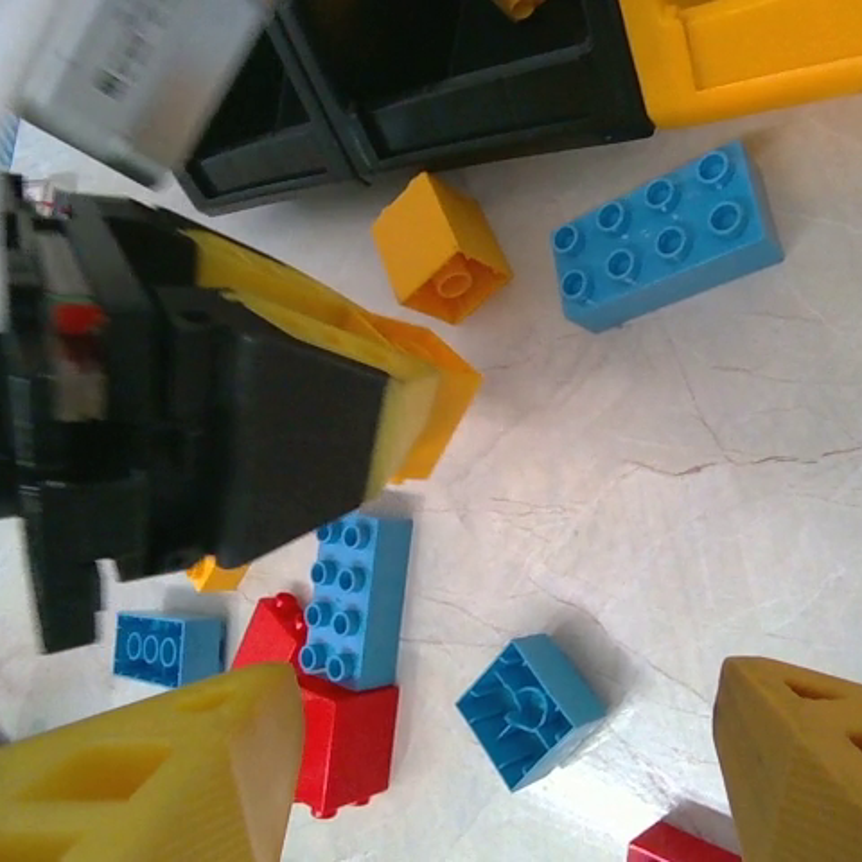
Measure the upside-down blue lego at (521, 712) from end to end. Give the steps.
Physical span ≈ 3.8 cm
Endpoints: (481, 745), (577, 670)
Span in the image = √((577 − 481)² + (745 − 670)²) = 122 px
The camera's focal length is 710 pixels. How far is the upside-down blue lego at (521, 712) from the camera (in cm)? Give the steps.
Depth = focal length × physical span / span in the image = 710 × 3.8 / 122 = 22.1 cm
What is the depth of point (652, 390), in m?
0.221
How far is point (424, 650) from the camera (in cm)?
26.4
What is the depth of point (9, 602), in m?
0.501
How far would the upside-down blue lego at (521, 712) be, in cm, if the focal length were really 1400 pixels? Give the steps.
Depth = focal length × physical span / span in the image = 1400 × 3.8 / 122 = 43.6 cm
